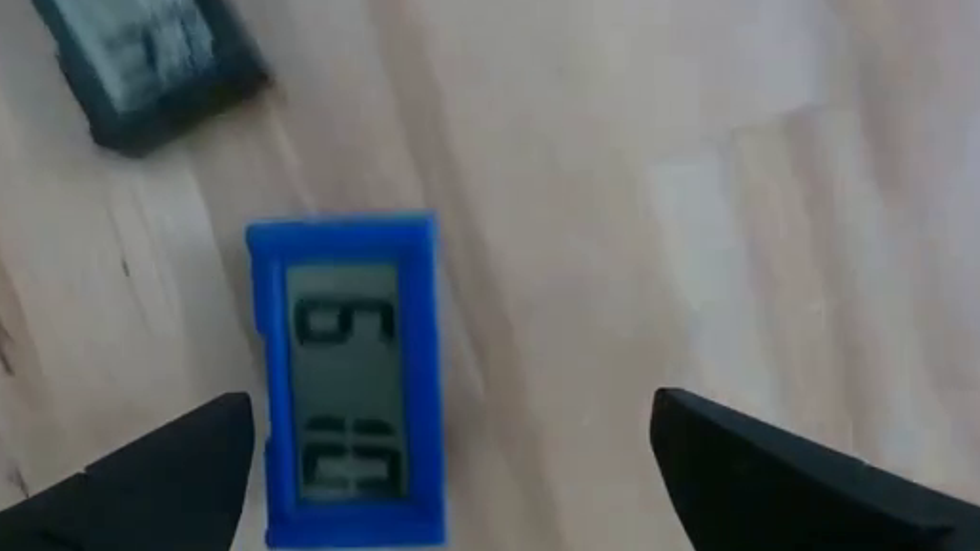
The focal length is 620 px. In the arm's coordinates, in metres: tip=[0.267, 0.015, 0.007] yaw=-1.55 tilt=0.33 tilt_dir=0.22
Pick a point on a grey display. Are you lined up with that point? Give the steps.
Grey display: at (347, 384)
Spot straight below the gripper: (465, 388)
Error right in the picture: about -0.023 m
Error up in the picture: about 0.003 m
Picture right, in the arm's axes = (cos(yaw), sin(yaw)) = (cos(-1.55), sin(-1.55)) = (0.021, -1.000)
Picture up, in the arm's axes = (-sin(yaw), cos(yaw)) = (1.000, 0.021)
Move = error right * picture right + error up * picture up = -0.023 * (0.021, -1.000) + 0.003 * (1.000, 0.021) = (0.003, 0.023) m
Goal = tip + move = (0.267, 0.015) + (0.003, 0.023) = (0.270, 0.038) m
Length of the move = sqrt(0.003^2 + 0.023^2) = 0.023 m
Lined up (within 0.02 m)? 0.023 >= 0.02, so no
